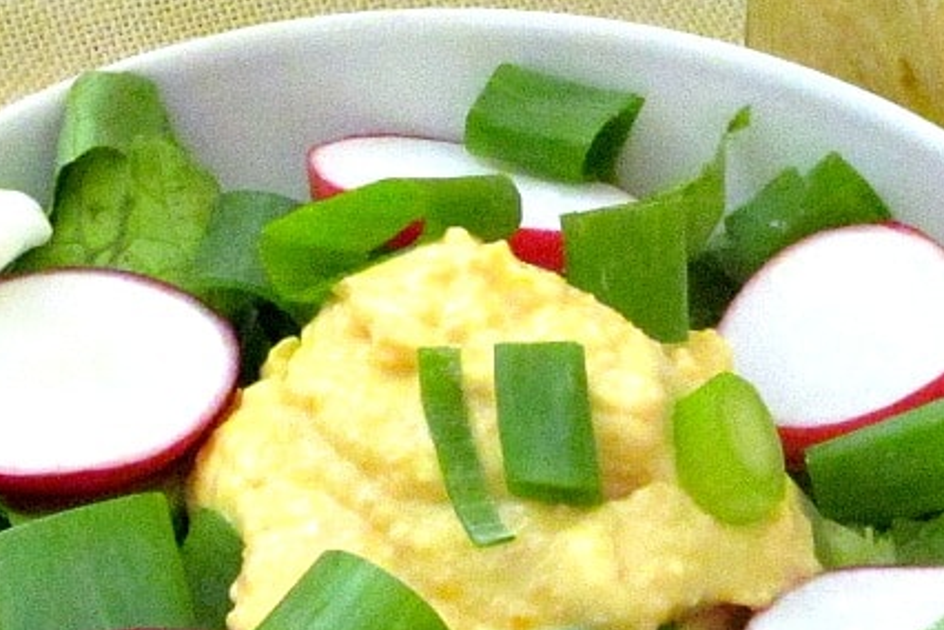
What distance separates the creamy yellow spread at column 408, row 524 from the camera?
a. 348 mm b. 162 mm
a

